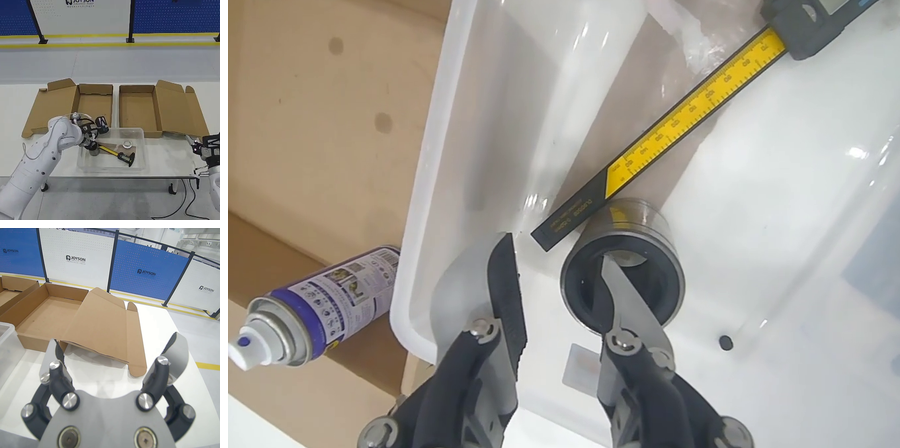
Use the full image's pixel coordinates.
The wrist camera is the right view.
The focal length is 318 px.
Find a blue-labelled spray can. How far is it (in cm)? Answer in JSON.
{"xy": [326, 301], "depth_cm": 17.0}
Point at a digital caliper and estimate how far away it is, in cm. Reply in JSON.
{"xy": [696, 103], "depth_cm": 15.4}
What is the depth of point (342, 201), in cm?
23.6
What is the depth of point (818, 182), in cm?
15.9
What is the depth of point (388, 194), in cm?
22.4
